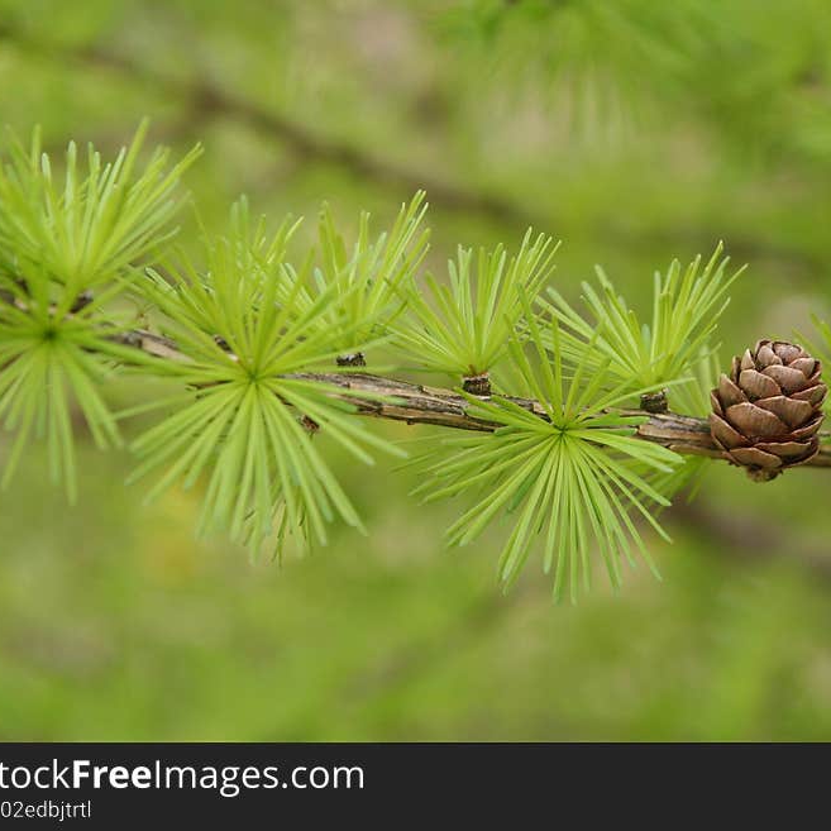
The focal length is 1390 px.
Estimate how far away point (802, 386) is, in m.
0.239
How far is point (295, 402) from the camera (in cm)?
22.1
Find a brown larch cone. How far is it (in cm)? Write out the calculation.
Pixel: (769, 409)
Edges: (751, 477), (784, 342)
Span in pixels = √((784 − 751)² + (477 − 342)²) = 139 px
Actual span ≈ 2.4 cm
Depth = focal length × actual span ÷ span in pixels = 1390 × 2.4 ÷ 139 = 24.0 cm
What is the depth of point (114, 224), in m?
0.221
